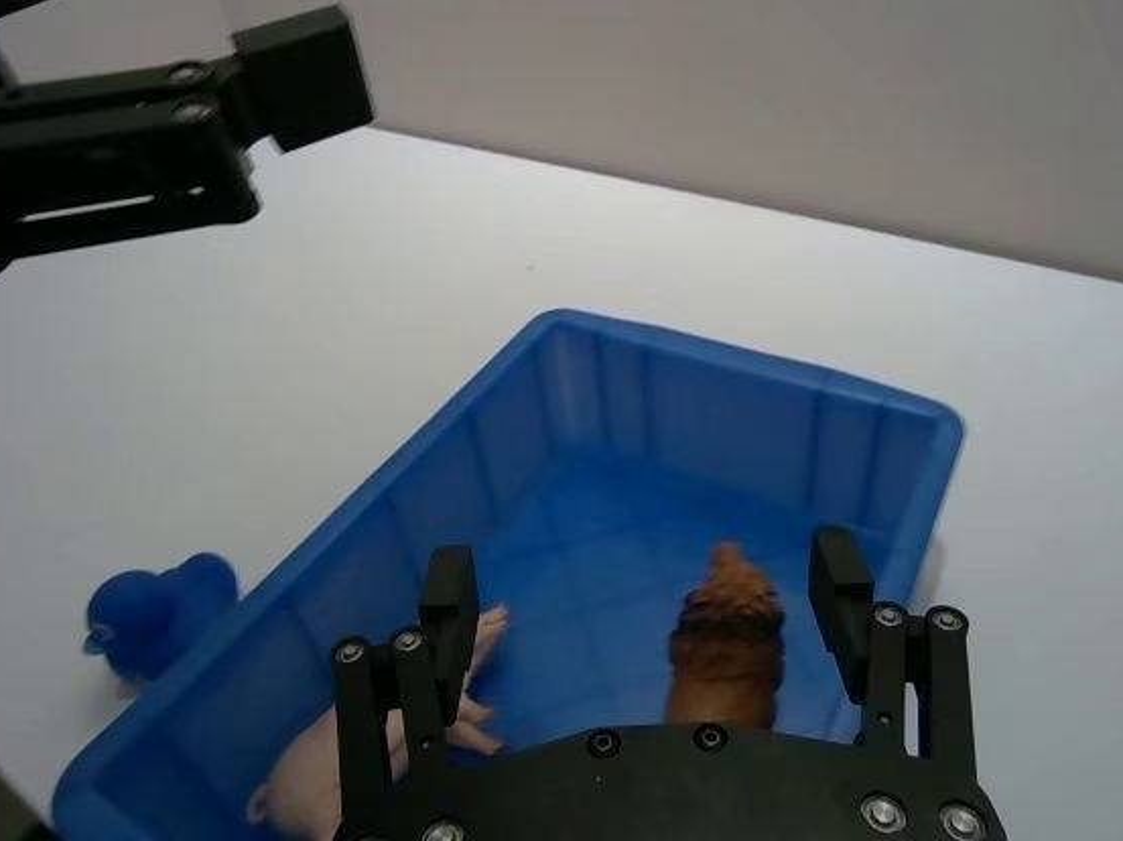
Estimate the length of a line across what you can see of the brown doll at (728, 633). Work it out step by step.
True span ≈ 3.1 cm
Edge pixels: (674, 630), (783, 637)
Span in the image = √((783 - 674)² + (637 - 630)²) = 109 px
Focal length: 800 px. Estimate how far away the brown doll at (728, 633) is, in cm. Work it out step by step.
Depth = focal length · true span / span in the image = 800 · 3.1 / 109 = 22.8 cm
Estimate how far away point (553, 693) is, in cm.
28.1
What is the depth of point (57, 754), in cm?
28.4
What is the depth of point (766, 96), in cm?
50.8
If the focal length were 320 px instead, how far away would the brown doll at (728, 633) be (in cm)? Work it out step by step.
Depth = focal length · true span / span in the image = 320 · 3.1 / 109 = 9.1 cm
